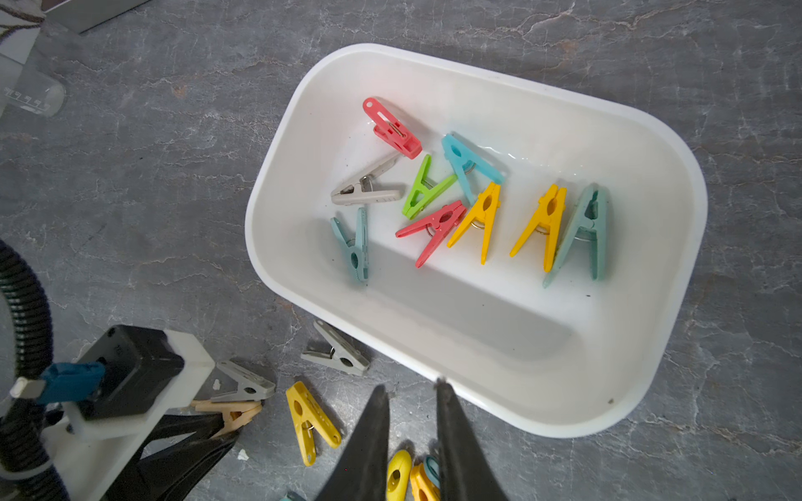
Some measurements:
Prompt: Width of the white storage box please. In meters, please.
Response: 0.162

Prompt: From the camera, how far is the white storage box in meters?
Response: 0.194

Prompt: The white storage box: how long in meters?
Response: 0.243

